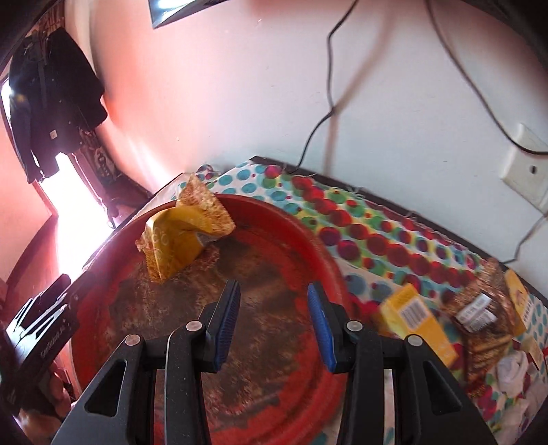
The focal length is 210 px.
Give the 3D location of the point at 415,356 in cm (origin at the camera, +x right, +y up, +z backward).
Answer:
(5.2, -4.6, -5.2)

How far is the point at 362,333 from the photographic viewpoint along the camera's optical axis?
0.069m

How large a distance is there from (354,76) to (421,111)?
10.3 centimetres

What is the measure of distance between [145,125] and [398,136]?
0.777m

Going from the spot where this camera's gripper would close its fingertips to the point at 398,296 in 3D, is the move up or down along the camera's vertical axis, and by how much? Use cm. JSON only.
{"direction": "down", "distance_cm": 4.0}

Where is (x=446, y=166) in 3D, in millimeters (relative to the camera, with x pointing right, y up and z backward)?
(253, 92, -214)

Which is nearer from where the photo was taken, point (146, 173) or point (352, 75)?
point (352, 75)

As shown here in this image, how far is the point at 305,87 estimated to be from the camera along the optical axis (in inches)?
10.41

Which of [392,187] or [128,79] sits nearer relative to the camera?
[392,187]

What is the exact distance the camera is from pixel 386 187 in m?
0.305

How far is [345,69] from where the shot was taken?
21.0 cm

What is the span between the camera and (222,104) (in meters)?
0.373

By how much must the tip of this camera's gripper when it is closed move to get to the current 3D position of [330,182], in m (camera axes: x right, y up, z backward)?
(0.108, 0.125, -0.242)

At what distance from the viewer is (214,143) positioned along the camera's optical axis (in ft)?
1.554

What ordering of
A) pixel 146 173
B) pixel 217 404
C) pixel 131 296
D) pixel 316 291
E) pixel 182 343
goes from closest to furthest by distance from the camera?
pixel 182 343 < pixel 316 291 < pixel 217 404 < pixel 131 296 < pixel 146 173

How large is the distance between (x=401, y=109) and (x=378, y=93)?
3.7 centimetres

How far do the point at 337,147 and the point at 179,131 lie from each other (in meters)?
0.449

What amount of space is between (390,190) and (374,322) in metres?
0.212

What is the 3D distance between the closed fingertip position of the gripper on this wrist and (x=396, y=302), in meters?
0.161

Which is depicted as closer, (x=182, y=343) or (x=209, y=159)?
(x=182, y=343)

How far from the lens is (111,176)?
1638mm

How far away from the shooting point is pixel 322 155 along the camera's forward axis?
33.9 centimetres

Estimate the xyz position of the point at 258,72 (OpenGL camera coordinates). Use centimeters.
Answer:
(-2.3, 26.9, -28.0)

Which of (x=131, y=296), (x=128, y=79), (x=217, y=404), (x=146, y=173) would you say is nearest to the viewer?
(x=217, y=404)

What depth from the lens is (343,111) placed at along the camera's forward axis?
0.857 feet

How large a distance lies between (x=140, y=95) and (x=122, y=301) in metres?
0.640

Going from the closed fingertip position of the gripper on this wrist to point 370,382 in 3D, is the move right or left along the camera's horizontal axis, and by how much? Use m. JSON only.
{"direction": "right", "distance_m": 0.028}
